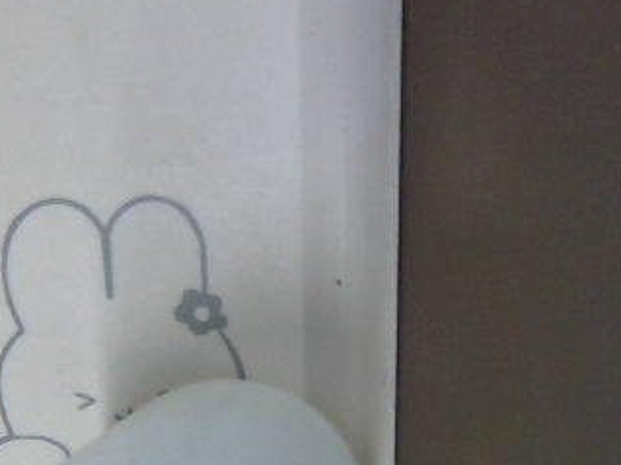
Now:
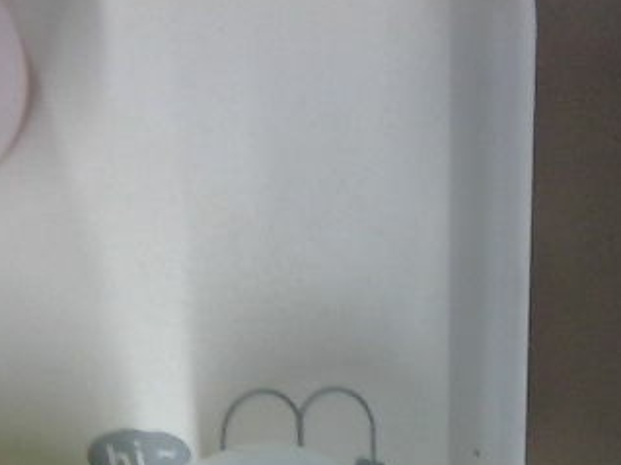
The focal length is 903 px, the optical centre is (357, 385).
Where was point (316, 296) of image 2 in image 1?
[117, 68]
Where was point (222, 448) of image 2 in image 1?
[5, 279]
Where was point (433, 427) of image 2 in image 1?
[281, 248]
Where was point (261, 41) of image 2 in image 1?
out of view
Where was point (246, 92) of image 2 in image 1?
out of view
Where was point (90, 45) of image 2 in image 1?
out of view
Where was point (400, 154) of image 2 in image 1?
out of view
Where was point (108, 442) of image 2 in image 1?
out of view
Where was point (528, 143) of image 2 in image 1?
out of view
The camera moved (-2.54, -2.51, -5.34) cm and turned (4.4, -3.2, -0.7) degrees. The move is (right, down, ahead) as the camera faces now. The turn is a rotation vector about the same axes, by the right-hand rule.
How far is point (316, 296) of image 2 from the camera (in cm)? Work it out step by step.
Match in image 1: (117, 68)
Lens distortion: small
Corrected for the turn = (117, 68) rotated by (-4.4, 3.2, 0.7) degrees = (179, 145)
Disparity in y = 145 − 296 = -151 px
Pixels from centre = 145 − 385 = -240 px
Depth = (focal length × move down − pixels from centre × move ahead) / disparity = (903 × (-2.51) − (-240) × (-5.34)) / (-151) = (-2266.53 − 1281.6) / (-151) = -3548.13 / (-151) = 23.5 cm
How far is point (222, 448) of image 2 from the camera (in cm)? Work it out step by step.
Match in image 1: (5, 279)
Lens distortion: small
Corrected for the turn = (5, 279) rotated by (-4.4, 3.2, 0.7) degrees = (65, 346)
Disparity in x = 65 − 222 = -157 px
Pixels from centre = 65 − 357 = -292 px
Depth = (focal length × move right − pixels from centre × move ahead) / disparity = (903 × (-2.54) − (-292) × (-5.34)) / (-157) = (-2293.62 − 1559.28) / (-157) = -3852.9 / (-157) = 24.5 cm
